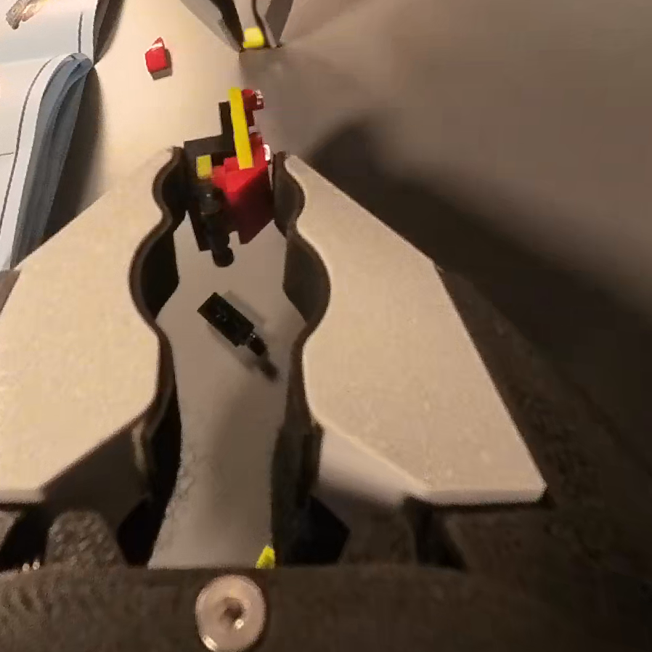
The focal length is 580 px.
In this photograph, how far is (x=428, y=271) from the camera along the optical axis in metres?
0.099

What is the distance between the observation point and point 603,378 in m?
0.158

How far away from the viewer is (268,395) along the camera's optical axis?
165mm

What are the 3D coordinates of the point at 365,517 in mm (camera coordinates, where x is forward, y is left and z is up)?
(78, -4, -22)

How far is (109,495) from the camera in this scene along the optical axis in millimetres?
70

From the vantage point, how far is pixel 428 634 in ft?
0.186

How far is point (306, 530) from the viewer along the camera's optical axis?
153 mm

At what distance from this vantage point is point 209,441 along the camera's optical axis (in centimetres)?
16.2

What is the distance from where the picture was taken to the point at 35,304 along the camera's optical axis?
83 millimetres

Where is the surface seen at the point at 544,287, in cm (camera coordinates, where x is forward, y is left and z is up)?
(16.7, -5.7, 1.2)

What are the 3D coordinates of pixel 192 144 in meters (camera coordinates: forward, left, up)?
(0.135, 0.033, 0.045)

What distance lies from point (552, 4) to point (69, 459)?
21.3 cm

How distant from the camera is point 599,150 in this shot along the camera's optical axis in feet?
0.586
